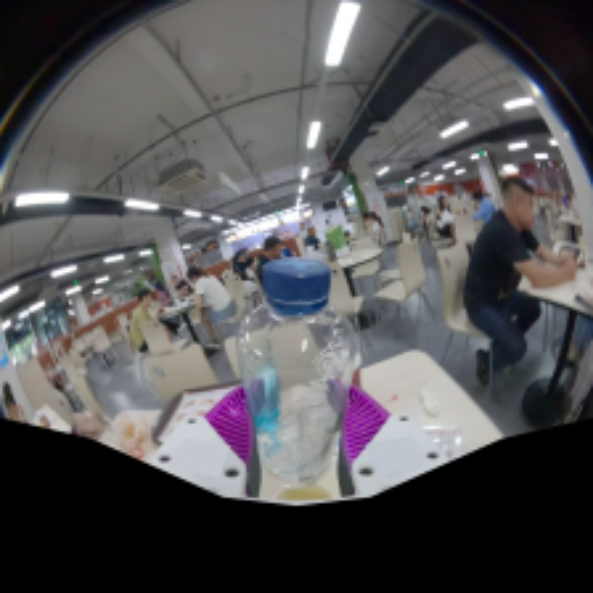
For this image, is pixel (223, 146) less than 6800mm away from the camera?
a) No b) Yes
b) Yes
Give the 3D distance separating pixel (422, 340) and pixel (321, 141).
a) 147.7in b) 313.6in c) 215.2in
c) 215.2in
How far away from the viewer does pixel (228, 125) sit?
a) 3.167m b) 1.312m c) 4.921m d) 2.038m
a) 3.167m
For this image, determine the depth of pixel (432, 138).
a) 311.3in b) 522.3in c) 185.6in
c) 185.6in
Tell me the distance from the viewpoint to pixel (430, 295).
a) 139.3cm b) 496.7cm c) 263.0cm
c) 263.0cm
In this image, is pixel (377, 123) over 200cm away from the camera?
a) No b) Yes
b) Yes
